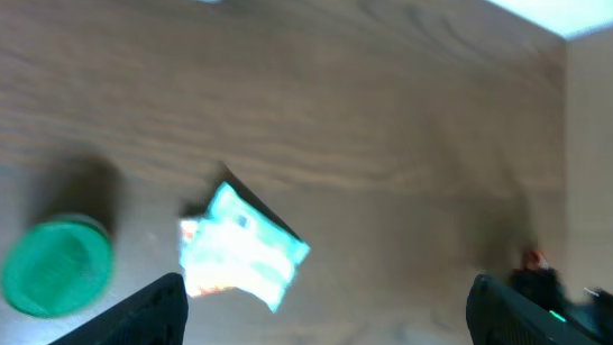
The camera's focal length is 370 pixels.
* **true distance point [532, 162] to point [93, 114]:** 29 inches.
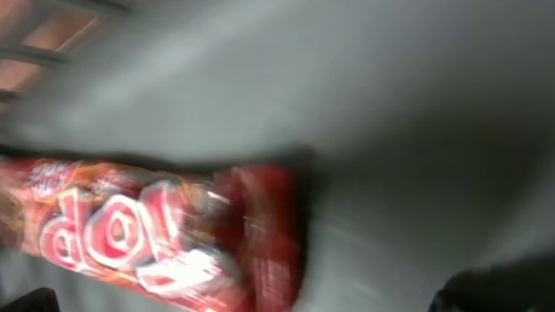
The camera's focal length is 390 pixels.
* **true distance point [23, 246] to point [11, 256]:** 2 inches.
